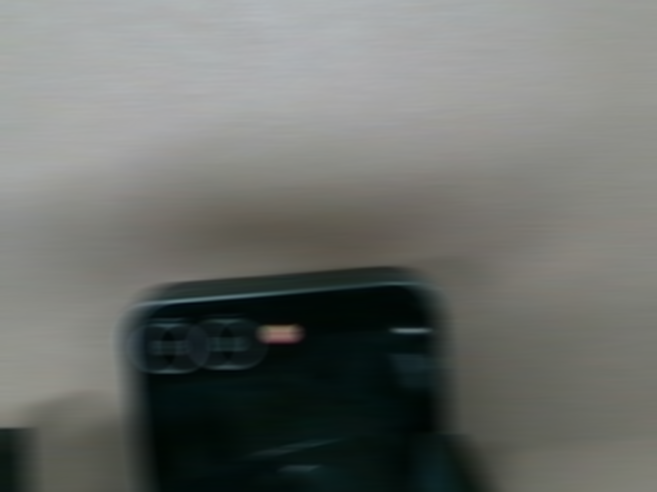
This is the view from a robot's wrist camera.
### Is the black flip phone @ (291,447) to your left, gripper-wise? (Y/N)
N

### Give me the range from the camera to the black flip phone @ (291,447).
That's 0.152 meters.

